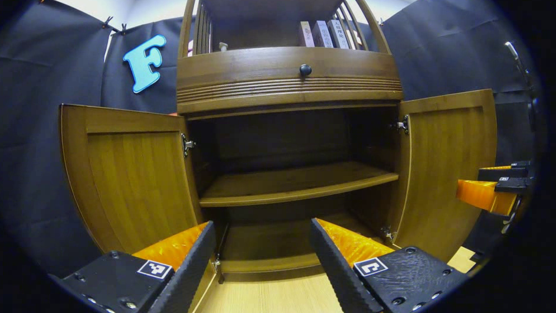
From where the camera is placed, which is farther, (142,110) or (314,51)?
(142,110)

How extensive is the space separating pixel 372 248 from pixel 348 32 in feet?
2.618

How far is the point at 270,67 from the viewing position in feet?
1.144

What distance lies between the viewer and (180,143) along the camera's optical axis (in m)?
0.330

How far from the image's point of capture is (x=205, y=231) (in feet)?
0.427

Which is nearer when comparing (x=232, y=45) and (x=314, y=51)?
(x=314, y=51)

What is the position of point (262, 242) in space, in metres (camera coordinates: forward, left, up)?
(0.619, 0.049, -0.355)

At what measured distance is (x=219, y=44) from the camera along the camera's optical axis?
2.097 ft

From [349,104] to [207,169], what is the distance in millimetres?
429

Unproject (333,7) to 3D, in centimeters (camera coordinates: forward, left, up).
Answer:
(51.5, -24.9, 68.0)

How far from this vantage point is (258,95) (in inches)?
13.83

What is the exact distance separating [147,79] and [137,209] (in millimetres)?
808

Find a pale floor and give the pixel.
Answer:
[267, 309]

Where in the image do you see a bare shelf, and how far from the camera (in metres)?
(297, 185), 0.474 metres

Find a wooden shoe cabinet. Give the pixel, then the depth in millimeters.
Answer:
(288, 85), 358 millimeters

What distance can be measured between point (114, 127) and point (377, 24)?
68.2 cm

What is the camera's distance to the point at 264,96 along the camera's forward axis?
353 millimetres

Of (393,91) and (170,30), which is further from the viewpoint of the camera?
(170,30)

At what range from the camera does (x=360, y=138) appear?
63.9 centimetres

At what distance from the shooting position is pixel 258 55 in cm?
34.3
